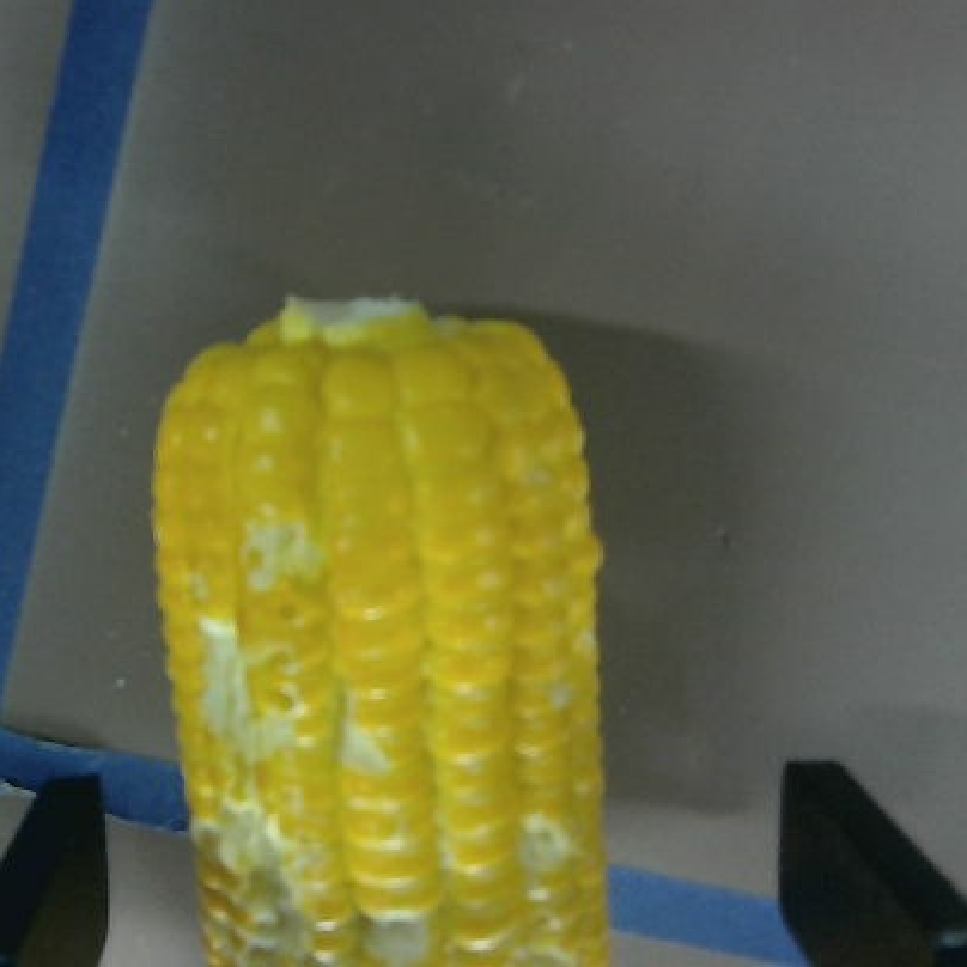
<question>For the fingers to point straight at the corn, how much horizontal and vertical travel is needed in inches? No need to be exact. Say it as you would aloud.</question>
<answer>Zero inches left, two inches up.</answer>
<question>Can you tell how far the corn is from the camera in inches? No need to be exact. Say it as you would aloud.</question>
<answer>Four inches.</answer>
